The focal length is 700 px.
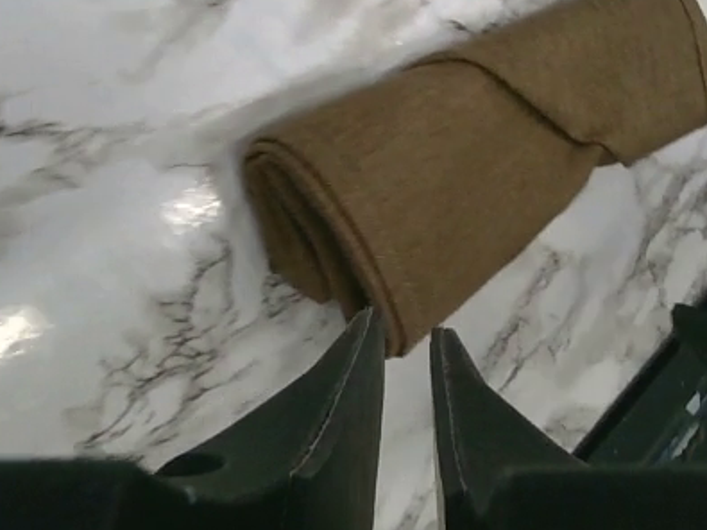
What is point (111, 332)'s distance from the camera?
0.23m

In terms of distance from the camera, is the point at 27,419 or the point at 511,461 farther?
the point at 27,419

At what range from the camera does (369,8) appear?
0.850 ft

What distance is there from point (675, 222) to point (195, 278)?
30.0 cm

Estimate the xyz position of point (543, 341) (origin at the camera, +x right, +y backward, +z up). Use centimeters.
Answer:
(9.8, -35.5, -3.9)

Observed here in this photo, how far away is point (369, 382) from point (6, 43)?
0.479ft

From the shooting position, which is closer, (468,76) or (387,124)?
(387,124)

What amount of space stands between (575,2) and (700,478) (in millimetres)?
307

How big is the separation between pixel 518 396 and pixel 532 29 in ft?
0.59

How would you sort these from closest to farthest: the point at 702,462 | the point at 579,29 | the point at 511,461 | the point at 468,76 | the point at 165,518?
the point at 165,518 → the point at 511,461 → the point at 468,76 → the point at 579,29 → the point at 702,462

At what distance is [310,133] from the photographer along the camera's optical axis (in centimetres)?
22.4

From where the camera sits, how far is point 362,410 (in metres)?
0.11

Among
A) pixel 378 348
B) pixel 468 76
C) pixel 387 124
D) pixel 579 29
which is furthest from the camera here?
pixel 579 29

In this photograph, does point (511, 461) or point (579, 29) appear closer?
point (511, 461)

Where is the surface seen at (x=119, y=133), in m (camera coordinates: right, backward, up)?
(-0.070, -0.219, 0.040)

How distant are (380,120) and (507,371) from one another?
0.16m

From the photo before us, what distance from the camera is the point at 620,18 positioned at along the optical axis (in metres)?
0.30

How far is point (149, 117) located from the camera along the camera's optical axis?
0.731 feet

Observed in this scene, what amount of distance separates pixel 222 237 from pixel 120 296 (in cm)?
3.8

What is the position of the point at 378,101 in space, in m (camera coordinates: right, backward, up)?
(0.009, -0.240, 0.056)

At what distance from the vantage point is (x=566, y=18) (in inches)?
11.32

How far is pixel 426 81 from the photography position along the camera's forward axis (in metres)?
0.25

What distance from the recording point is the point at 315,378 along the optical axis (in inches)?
4.39
